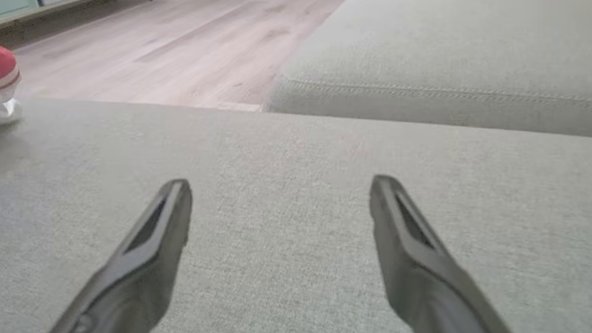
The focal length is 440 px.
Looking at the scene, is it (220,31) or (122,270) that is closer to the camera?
(122,270)

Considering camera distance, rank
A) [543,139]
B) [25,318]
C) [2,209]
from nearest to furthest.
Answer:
[25,318], [2,209], [543,139]

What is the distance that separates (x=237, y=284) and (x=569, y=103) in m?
0.46

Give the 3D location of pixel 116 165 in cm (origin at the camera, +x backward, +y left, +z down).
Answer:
(-31.9, 13.2, -0.1)

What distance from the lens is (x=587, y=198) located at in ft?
0.86

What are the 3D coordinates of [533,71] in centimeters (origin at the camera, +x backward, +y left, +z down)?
(-52.9, -27.8, -11.2)

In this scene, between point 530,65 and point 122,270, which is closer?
point 122,270

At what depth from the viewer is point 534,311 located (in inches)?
7.53

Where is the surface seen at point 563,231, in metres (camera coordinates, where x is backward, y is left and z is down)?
(-0.235, -0.138, 0.034)

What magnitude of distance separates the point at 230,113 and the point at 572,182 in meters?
0.28

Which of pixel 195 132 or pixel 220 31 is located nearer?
pixel 195 132

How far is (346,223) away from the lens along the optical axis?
0.805ft

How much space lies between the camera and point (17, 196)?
290 mm

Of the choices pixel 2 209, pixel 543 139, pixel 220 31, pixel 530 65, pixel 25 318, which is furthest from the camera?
pixel 220 31

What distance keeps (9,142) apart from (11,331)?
0.23 meters

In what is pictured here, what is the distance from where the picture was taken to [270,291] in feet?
0.68

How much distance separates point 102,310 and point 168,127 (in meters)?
0.33

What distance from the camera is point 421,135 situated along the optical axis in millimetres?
352

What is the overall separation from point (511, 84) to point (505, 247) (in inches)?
14.07

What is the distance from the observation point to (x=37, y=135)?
37.8 centimetres

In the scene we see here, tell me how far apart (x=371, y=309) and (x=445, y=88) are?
404 millimetres

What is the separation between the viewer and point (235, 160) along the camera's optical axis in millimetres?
315

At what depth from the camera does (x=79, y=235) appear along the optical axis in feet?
0.81
